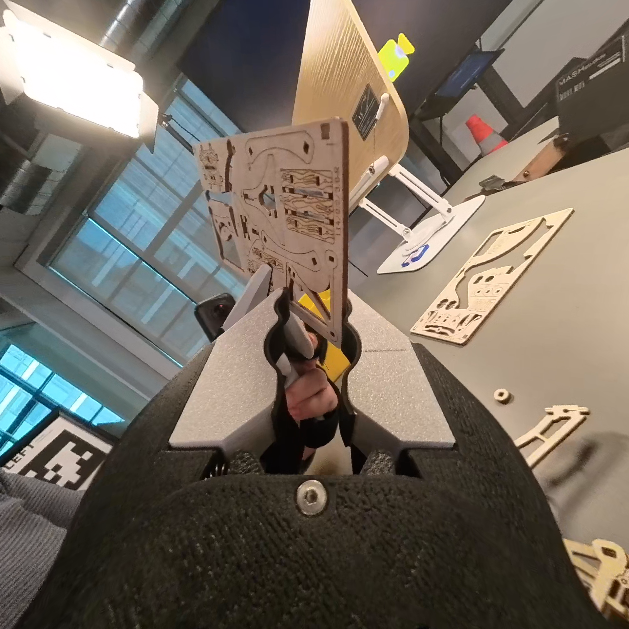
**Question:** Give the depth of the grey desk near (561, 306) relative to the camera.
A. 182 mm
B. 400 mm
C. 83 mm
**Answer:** A

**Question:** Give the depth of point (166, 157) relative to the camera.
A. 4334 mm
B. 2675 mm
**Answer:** B

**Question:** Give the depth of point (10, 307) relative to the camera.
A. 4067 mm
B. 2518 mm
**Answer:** B

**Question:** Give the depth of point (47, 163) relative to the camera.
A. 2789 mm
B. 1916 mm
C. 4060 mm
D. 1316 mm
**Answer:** B

